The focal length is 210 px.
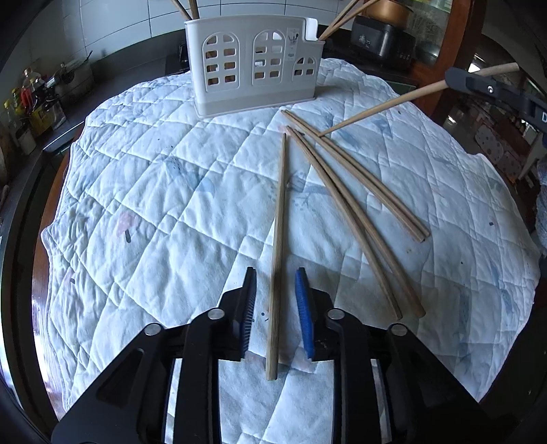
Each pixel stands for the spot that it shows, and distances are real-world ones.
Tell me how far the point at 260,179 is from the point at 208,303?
0.118 metres

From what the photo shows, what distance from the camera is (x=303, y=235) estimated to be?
0.543 ft

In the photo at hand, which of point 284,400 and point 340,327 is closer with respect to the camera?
point 340,327

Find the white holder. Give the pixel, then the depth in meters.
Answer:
(253, 65), 0.214 meters

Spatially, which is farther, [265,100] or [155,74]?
[155,74]

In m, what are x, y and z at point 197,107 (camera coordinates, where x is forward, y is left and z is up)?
(0.252, 0.111, 0.160)

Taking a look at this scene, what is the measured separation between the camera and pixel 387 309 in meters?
0.133

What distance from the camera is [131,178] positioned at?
192 mm

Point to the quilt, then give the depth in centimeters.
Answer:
[154, 191], 18.2 centimeters

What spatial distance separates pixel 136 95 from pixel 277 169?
39.7 cm

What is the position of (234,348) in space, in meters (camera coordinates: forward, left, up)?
(0.066, 0.015, -0.047)

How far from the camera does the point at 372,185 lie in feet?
0.641

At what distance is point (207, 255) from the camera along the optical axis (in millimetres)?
152

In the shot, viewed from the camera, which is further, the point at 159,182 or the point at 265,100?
the point at 265,100

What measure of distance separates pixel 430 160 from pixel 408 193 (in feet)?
0.388

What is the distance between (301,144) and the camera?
0.736 feet

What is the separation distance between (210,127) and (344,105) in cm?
22.3

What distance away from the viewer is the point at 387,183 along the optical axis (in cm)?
20.6

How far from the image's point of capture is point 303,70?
0.251 metres
